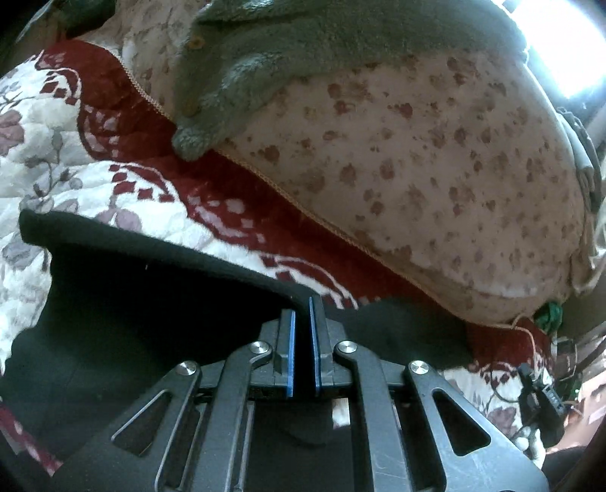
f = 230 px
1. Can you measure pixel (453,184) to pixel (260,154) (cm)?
32.0 centimetres
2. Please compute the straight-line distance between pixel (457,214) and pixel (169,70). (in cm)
54.6 centimetres
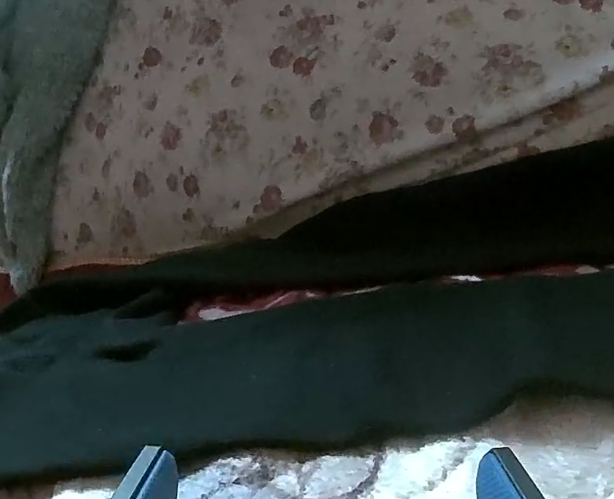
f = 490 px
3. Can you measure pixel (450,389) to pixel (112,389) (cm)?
20.9 centimetres
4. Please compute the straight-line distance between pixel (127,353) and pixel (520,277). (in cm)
26.3 centimetres
